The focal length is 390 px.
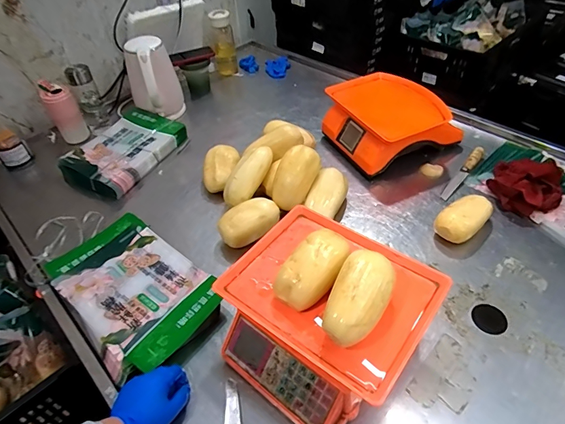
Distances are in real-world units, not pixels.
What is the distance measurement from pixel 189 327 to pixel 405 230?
1.648 feet

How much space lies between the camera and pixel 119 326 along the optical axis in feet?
2.250

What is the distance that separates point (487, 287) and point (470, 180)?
32.1cm

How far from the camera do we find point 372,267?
54.7cm

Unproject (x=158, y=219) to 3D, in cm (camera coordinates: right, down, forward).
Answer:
(-30.4, 1.8, 95.1)

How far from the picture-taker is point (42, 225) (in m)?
0.884

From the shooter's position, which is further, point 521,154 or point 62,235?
point 521,154

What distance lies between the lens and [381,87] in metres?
1.077

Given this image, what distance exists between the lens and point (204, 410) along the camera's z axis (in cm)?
61.1

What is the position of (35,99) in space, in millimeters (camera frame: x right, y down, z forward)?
(-755, -344, 1184)

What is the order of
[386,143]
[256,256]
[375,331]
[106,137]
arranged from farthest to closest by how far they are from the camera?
[106,137] > [386,143] > [256,256] > [375,331]

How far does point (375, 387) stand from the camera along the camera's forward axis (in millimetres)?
504

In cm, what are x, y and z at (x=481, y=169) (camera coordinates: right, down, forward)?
(50.2, -10.7, 98.3)

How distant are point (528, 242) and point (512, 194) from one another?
4.29 inches

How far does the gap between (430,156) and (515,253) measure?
0.348 metres

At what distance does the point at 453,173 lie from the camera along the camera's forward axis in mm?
988

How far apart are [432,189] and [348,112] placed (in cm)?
29.0

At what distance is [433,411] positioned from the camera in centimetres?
59.4

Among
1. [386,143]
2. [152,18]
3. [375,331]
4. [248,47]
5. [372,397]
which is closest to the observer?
[372,397]

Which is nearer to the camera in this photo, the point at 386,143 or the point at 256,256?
the point at 256,256

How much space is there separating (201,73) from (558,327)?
4.039 ft

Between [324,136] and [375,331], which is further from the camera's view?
[324,136]

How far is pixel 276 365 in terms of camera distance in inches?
23.38
